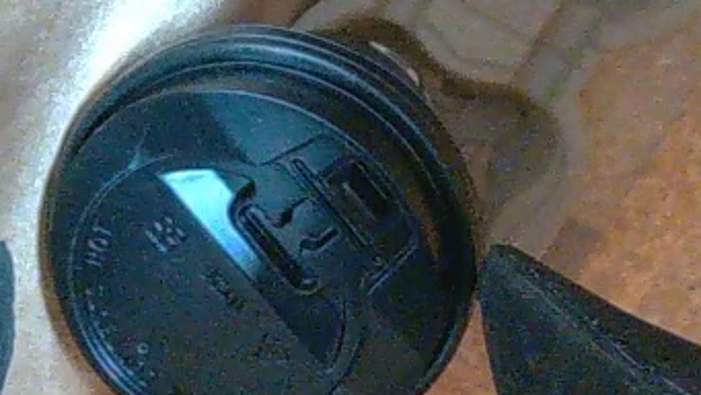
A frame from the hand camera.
<question>Distance of the round black lid at [255, 227] from the gripper fingertips (cm)?</question>
<answer>1.3 centimetres</answer>
